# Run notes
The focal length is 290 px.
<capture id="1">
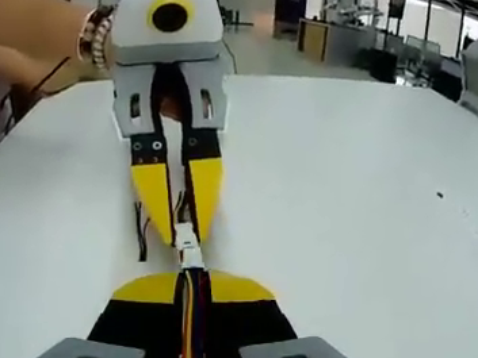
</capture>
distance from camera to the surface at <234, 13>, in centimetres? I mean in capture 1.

505.5

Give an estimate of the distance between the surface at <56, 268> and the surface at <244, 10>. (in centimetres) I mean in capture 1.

594.9

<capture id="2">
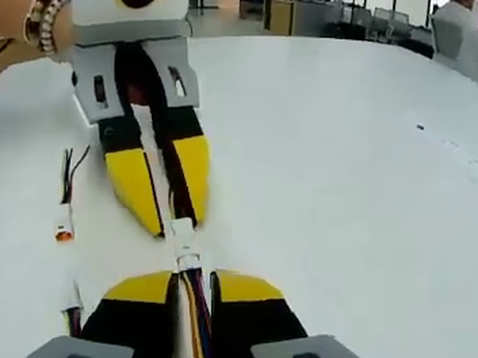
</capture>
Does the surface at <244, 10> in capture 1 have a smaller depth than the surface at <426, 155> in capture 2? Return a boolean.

False

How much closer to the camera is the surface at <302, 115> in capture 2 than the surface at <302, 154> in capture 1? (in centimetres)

8.1

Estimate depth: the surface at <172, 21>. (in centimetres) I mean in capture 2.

16.7

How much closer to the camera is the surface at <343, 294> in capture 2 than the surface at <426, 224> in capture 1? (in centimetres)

13.7

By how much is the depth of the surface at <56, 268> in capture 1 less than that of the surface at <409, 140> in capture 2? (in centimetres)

8.0

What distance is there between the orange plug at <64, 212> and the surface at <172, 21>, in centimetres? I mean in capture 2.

14.5

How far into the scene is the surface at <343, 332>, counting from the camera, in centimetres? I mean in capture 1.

16.8

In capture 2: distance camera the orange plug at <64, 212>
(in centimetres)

15.2

